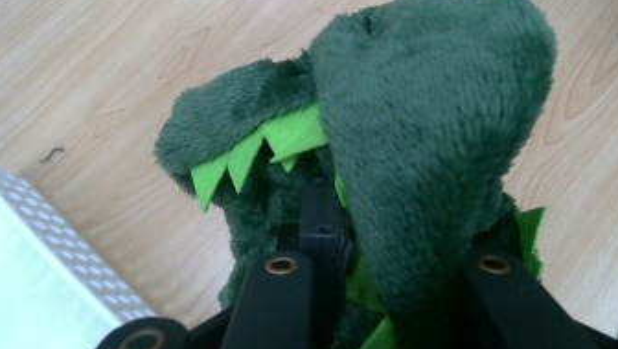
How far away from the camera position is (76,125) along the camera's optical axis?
0.326 meters

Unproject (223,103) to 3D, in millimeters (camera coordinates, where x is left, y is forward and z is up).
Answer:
(21, 98, 17)

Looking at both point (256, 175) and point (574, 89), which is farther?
point (574, 89)

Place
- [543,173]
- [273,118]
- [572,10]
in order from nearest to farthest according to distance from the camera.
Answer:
[273,118]
[543,173]
[572,10]

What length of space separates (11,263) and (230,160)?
292 mm

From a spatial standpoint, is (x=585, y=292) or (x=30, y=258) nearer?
(x=585, y=292)

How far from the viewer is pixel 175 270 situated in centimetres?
28.9

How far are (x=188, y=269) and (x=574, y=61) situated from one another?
13.30 inches

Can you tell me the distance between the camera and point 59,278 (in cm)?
29.2

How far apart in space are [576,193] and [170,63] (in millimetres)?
331

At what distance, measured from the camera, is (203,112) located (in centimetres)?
9.9

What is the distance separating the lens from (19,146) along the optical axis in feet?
1.065

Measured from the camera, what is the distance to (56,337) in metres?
0.281

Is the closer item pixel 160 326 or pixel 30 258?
pixel 160 326

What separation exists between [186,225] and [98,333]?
3.70 inches

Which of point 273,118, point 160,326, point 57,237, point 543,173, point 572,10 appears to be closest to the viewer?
point 160,326

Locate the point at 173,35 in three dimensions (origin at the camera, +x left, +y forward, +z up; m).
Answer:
(0.114, 0.341, 0.117)

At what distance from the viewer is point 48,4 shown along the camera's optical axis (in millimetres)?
359

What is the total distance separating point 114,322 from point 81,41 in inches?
9.95

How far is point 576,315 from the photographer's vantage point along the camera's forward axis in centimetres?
26.0

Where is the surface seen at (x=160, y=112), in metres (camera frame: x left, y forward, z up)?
(0.118, 0.323, 0.049)

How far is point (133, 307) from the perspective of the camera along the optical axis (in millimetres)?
251

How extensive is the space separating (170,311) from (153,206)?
77 millimetres
